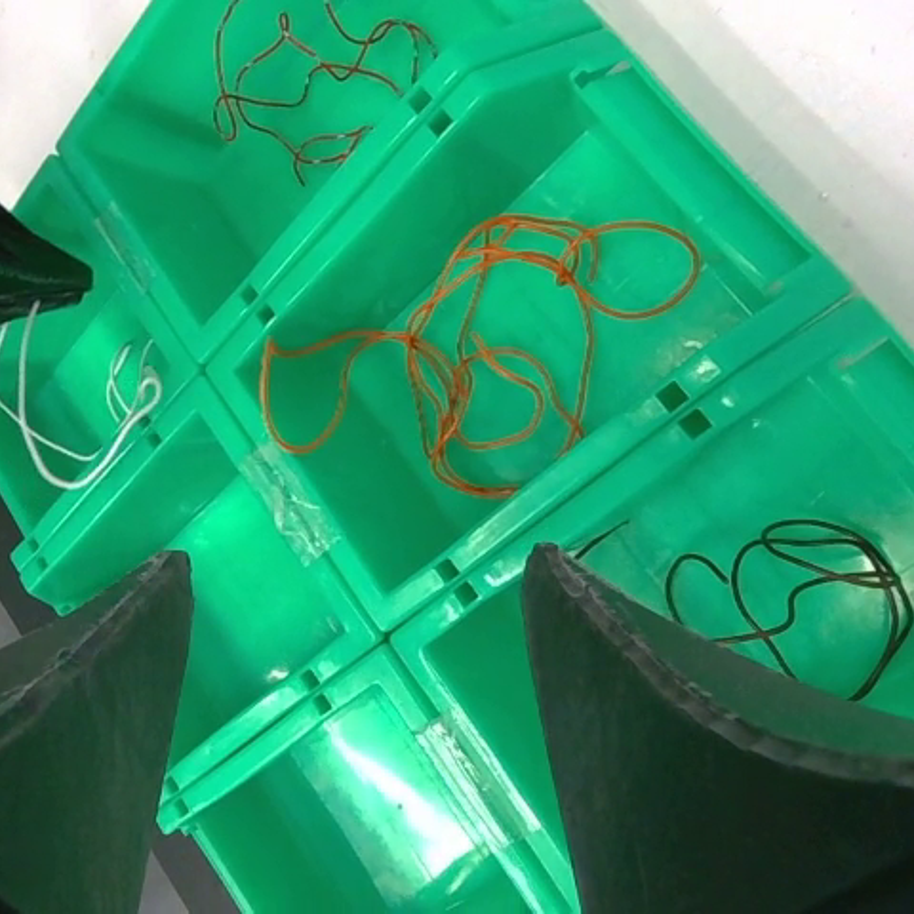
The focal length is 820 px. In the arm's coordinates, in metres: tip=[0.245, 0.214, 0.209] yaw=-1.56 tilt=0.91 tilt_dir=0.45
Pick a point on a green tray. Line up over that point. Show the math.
Green tray: at (577, 151)
Going straight down, the gripper lands at: (543, 494)
Offset right in the picture ~ -0.010 m (measured in the arm's xy plane; from this camera angle, the point appears right of the landing spot)
Offset up in the picture ~ 0.122 m
Picture right, in the arm's axes = (cos(yaw), sin(yaw)) = (cos(-1.56), sin(-1.56)) = (0.011, -1.000)
Picture up, in the arm's axes = (-sin(yaw), cos(yaw)) = (1.000, 0.011)
Move = offset right * picture right + offset up * picture up = -0.010 * (0.011, -1.000) + 0.122 * (1.000, 0.011) = (0.122, 0.011) m
Target = tip + move = (0.245, 0.214) + (0.122, 0.011) = (0.367, 0.225) m
Length of the move = sqrt(0.122**2 + 0.011**2) = 0.122 m
Lined up before the move (within 0.02 m)? 0.122 >= 0.02, so no
